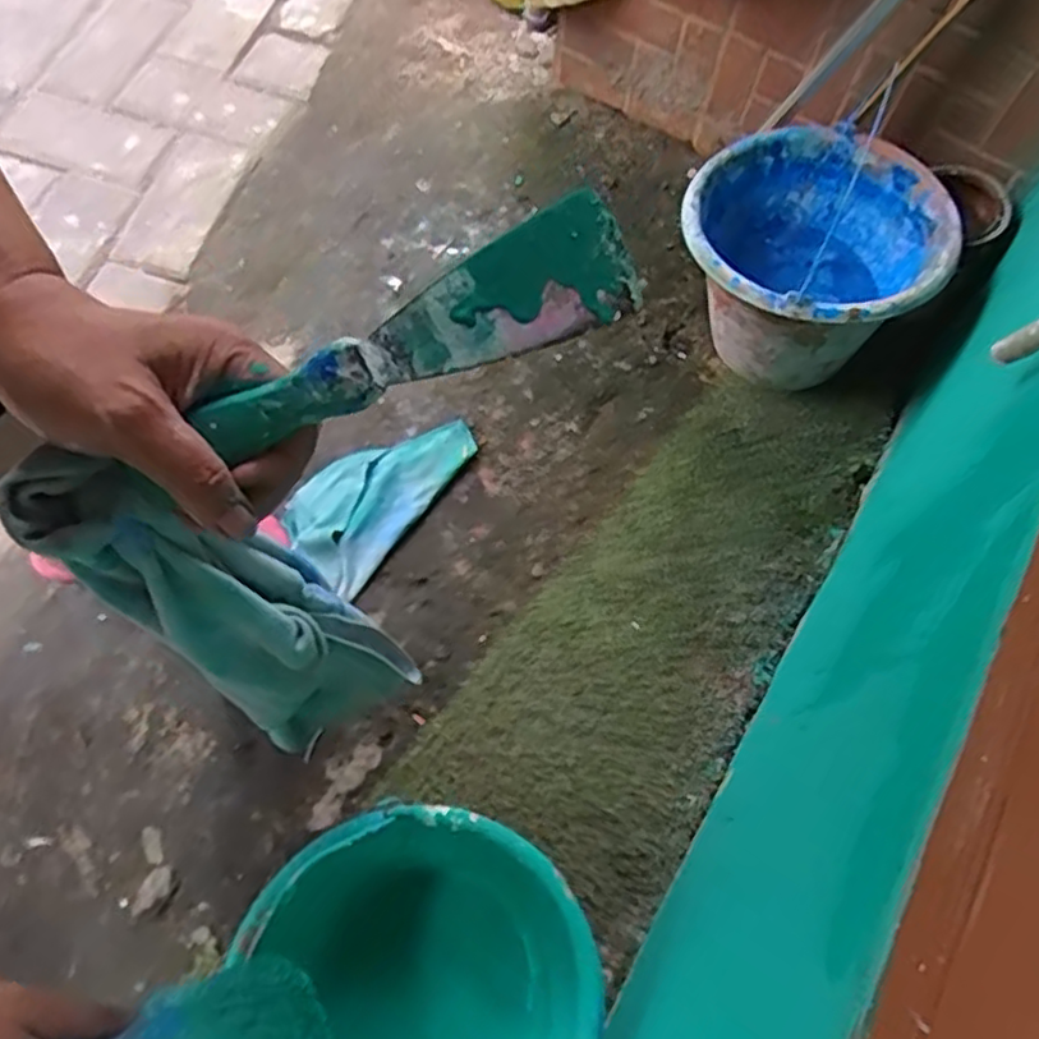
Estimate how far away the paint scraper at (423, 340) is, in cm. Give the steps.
Opposite edges: (223, 461), (623, 241)
Real size ≈ 17.8 cm
Apparent size = √((623 − 223)² + (461 − 241)²) = 457 px
Focal length ≈ 780 px
Depth = focal length × real size ÷ apparent size = 780 × 17.8 ÷ 457 = 30.4 cm
